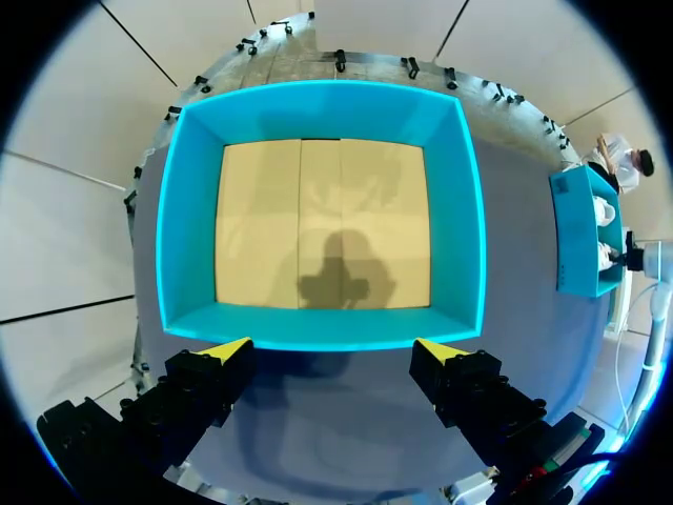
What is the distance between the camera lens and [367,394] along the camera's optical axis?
34.3 centimetres

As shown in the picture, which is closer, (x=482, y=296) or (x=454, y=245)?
(x=482, y=296)

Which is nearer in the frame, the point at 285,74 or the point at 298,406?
the point at 298,406

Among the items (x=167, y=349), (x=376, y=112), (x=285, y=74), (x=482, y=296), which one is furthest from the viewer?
(x=285, y=74)

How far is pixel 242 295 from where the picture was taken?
0.336 metres

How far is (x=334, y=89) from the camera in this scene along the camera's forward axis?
0.711 feet

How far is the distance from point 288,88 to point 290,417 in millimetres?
531

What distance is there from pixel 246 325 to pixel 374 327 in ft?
0.499

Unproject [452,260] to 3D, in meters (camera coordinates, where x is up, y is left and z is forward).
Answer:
(-0.004, -0.158, 0.269)

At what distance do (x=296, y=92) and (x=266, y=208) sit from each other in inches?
7.28

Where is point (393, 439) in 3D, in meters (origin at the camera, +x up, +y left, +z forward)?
(-0.386, -0.126, 0.344)

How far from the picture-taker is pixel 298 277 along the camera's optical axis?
33.8 cm

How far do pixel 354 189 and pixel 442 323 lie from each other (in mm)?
233

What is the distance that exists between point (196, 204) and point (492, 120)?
6.128ft

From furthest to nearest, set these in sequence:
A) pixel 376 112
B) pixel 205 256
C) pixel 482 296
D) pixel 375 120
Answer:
pixel 205 256
pixel 375 120
pixel 376 112
pixel 482 296

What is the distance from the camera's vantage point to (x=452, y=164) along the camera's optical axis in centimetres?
24.9

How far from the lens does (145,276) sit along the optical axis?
13.17 inches

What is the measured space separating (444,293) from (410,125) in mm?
255

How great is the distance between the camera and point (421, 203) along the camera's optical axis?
339 mm

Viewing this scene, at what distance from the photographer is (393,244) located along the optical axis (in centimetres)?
33.8

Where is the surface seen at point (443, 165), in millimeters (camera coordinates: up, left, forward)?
(133, -157, 274)

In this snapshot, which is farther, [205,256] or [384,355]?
[384,355]

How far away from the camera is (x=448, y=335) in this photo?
20.5cm
